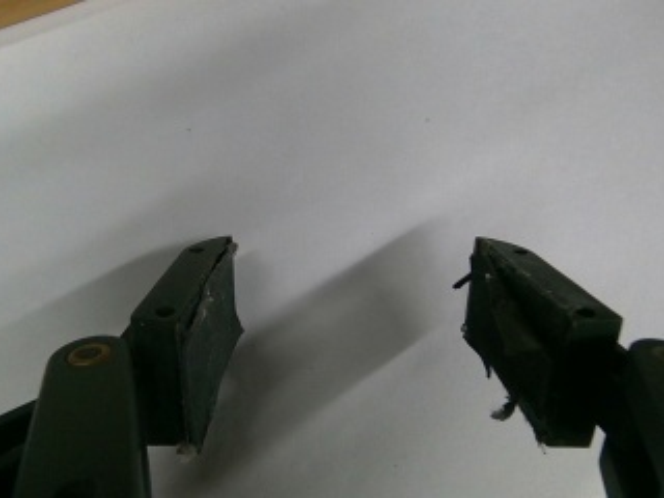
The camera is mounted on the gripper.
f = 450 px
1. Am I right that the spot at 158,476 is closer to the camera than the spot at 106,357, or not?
No.
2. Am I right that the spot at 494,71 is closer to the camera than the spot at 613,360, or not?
No.
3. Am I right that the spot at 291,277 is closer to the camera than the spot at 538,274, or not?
No.
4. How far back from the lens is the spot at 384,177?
Roughly 12.5 centimeters from the viewpoint.
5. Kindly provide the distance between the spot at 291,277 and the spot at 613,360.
About 7.0 centimeters.
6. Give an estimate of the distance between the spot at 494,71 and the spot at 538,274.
Roughly 8.5 centimeters in a straight line.
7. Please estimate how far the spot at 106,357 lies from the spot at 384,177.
Around 8.6 centimeters.
